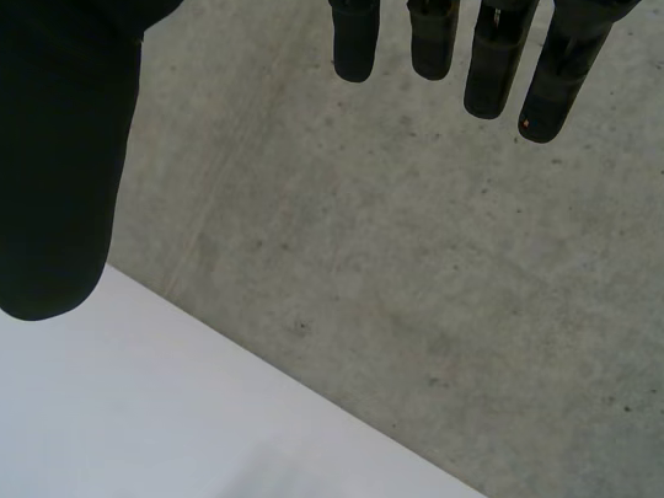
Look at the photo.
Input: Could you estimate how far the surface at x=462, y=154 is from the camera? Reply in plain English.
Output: Along the camera's viewing axis, the surface at x=462, y=154 is 25.2 inches out.
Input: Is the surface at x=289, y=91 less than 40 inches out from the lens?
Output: Yes
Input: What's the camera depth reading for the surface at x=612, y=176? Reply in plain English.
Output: The surface at x=612, y=176 has a depth from the camera of 23.7 inches.
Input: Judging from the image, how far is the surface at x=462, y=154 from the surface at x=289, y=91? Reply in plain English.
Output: Between the surface at x=462, y=154 and the surface at x=289, y=91, the distance is 10.0 inches.
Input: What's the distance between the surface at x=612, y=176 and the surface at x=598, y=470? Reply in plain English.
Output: The direct distance between the surface at x=612, y=176 and the surface at x=598, y=470 works out to 15.5 inches.
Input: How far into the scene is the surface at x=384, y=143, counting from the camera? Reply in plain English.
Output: From where the picture was taken, the surface at x=384, y=143 is about 25.9 inches away.
